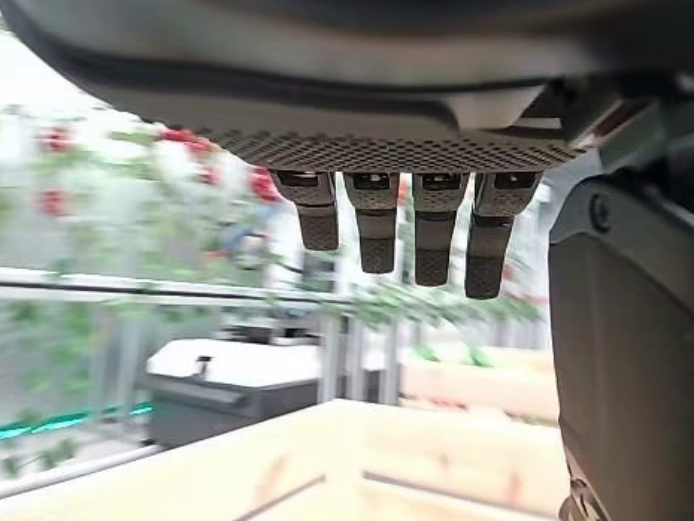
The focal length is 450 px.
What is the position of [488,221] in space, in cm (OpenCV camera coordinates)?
(4.6, -1.3, 14.4)

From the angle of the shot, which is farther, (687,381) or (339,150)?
(339,150)

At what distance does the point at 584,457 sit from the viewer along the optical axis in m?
0.08

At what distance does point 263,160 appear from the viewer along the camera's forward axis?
0.08 meters

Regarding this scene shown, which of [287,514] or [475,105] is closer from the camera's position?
[475,105]

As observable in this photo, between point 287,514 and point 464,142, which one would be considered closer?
point 464,142

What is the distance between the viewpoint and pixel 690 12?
0.136ft

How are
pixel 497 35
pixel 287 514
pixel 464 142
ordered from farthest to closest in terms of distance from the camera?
pixel 287 514
pixel 464 142
pixel 497 35

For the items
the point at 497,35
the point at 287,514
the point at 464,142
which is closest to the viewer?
the point at 497,35

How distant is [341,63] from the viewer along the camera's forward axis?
0.170 ft

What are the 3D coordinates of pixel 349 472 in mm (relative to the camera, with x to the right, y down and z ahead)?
(3, 202, 416)

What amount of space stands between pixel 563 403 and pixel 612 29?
6.5 centimetres

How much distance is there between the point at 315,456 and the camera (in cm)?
41.4

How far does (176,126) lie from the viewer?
6.8 cm

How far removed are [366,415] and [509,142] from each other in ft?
1.29

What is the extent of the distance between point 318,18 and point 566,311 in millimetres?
57

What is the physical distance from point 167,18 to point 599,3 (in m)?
0.04

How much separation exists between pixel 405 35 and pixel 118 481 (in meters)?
0.30

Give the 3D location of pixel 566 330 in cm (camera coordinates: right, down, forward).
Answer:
(3.8, 1.2, 7.5)

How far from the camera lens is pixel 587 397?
7.2cm

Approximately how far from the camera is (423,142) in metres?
0.07

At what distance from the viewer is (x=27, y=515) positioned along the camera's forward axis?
0.23 meters
